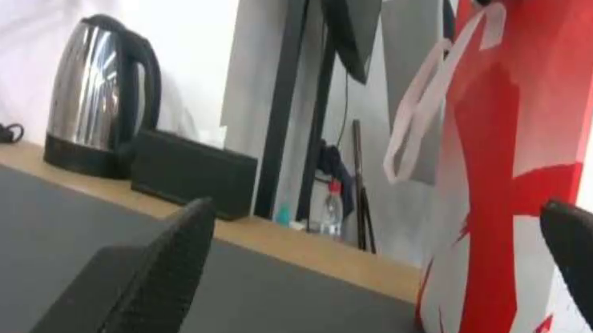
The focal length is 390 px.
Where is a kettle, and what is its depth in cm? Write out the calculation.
Position in the image: (94, 123)
Opposite edges: (54, 88), (160, 105)
Apparent span = √((160 - 54)² + (105 - 88)²) = 107 px
Actual span ≈ 20.1 cm
Distance = focal length × actual span / apparent span = 390 × 20.1 / 107 = 73.3 cm
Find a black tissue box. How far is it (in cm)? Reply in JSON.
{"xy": [176, 170], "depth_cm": 75.9}
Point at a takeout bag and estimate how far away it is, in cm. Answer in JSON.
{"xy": [582, 86], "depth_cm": 27.0}
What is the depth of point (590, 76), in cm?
26.8
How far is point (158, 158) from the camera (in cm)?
75.6
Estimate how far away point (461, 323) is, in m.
0.36
